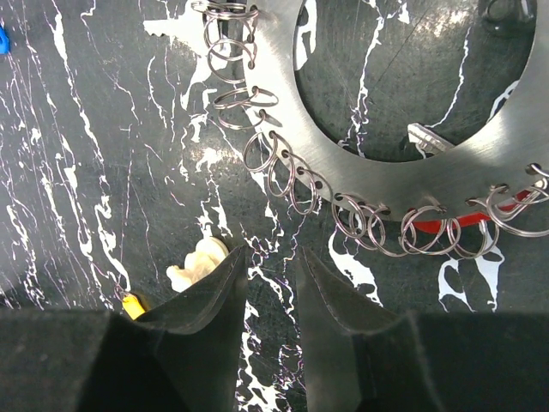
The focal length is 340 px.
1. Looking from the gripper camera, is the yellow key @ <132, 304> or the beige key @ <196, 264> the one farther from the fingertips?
The yellow key
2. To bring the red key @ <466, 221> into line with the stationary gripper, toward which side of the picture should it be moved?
Left
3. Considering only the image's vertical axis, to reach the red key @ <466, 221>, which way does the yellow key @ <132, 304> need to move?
Up
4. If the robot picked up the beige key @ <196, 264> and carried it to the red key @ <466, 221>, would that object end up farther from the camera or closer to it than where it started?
Closer
